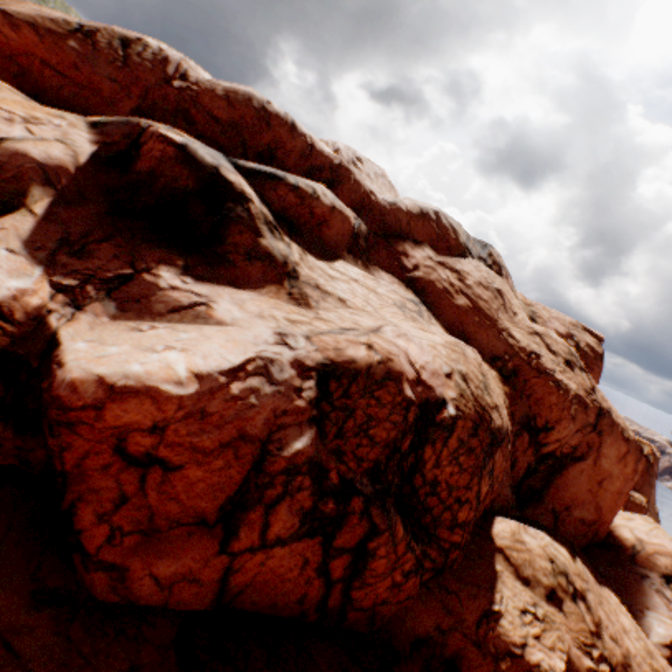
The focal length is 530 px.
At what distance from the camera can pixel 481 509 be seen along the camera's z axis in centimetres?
2196

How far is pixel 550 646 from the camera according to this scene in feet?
64.6

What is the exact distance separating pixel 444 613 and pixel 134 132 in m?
22.5

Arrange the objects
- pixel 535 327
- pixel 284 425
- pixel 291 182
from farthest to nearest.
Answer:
pixel 535 327 → pixel 291 182 → pixel 284 425

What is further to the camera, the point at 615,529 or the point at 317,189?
the point at 615,529

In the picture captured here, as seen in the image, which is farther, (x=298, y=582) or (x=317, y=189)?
(x=317, y=189)

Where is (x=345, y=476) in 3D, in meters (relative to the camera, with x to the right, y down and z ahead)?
(0.41, 4.20, 16.69)

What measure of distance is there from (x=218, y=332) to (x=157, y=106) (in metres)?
15.7

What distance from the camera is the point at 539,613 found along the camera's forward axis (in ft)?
68.4

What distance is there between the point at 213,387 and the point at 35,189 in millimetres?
10166

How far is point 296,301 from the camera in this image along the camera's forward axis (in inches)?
852

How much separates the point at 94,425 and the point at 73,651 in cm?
494

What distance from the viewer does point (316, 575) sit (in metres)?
16.9

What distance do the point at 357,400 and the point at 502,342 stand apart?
15981mm

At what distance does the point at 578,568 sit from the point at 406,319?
47.1 ft

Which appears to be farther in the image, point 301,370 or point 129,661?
point 301,370

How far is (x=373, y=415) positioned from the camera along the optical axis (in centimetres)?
1744

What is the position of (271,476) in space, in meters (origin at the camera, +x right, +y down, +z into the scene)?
(-1.71, 3.91, 15.88)

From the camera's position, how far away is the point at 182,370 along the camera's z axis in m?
15.2

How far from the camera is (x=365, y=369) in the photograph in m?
18.2

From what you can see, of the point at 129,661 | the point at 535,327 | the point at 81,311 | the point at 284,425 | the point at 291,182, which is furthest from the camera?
the point at 535,327

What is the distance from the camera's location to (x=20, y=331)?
16.5 m

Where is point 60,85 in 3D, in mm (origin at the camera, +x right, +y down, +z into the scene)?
(-13117, -12227, 26556)
